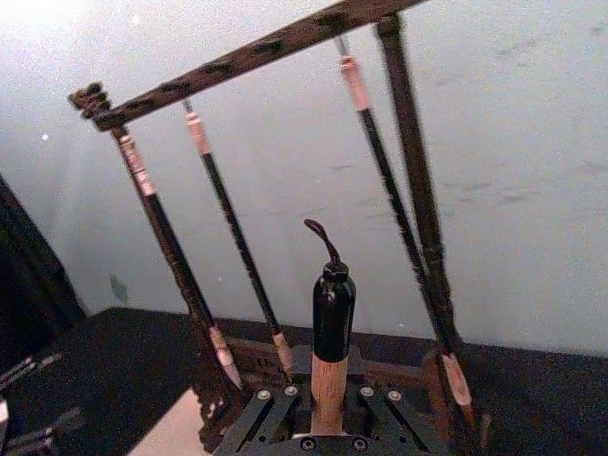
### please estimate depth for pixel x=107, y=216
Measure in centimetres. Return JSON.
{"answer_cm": 71}

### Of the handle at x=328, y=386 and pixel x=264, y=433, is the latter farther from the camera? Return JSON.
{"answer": false}

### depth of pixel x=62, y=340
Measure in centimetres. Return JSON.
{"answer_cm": 79}

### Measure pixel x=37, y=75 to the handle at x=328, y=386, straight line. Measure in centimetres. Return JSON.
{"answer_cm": 70}

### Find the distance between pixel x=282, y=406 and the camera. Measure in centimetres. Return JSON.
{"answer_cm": 12}

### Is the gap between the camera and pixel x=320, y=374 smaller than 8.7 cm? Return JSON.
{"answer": false}

